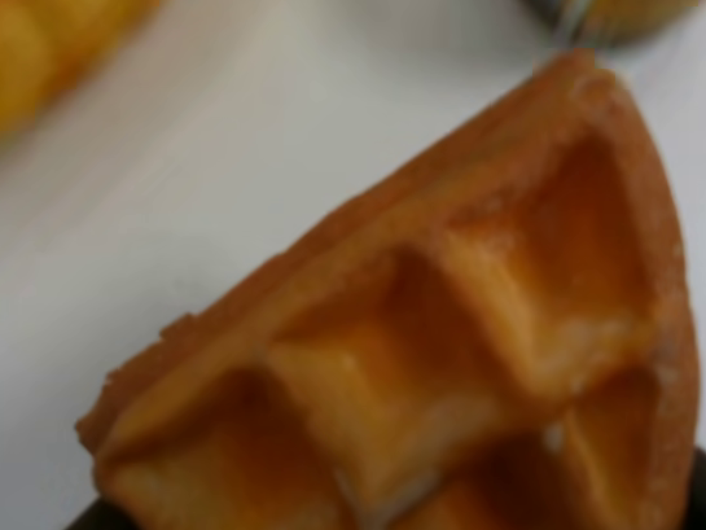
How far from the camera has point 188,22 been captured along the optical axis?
0.237 m

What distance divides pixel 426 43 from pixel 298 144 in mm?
48

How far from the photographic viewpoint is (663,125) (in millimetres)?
226

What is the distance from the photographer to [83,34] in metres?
0.207

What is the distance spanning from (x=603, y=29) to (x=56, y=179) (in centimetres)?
16.3

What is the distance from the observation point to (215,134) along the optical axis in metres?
0.230

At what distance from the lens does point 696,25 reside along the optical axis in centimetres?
23.3

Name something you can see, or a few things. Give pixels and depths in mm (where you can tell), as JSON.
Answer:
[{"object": "blurred basket", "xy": [23, 31], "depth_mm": 196}, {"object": "waffle", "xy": [444, 354]}]

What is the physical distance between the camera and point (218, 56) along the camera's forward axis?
0.235 metres

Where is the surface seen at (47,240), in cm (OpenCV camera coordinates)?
(-8.7, -0.7, 22.6)

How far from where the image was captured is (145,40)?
236 millimetres

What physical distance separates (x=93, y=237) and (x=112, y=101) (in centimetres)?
4.1

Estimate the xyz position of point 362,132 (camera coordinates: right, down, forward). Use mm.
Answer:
(3, -38, 229)

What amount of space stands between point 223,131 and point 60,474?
0.105 meters

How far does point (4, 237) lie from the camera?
227mm
